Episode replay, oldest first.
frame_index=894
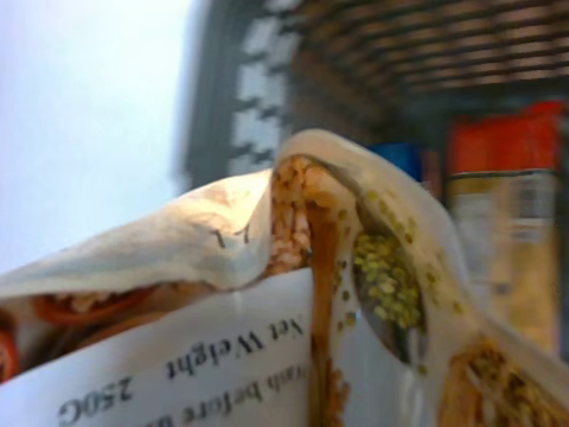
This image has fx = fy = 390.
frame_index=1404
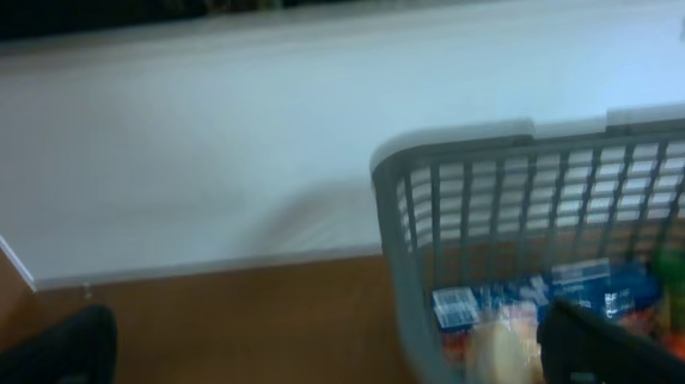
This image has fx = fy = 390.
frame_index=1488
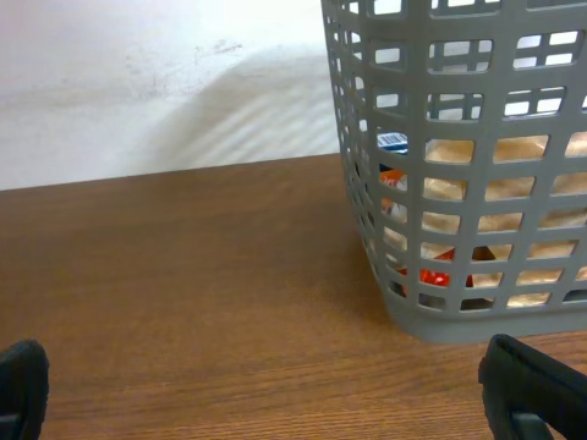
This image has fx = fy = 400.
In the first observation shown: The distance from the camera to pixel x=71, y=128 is fourteen inches.
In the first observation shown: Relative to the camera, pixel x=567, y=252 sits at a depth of thirteen inches.
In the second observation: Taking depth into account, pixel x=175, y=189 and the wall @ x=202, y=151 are three inches apart.
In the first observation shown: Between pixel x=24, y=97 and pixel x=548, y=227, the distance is eighteen inches.
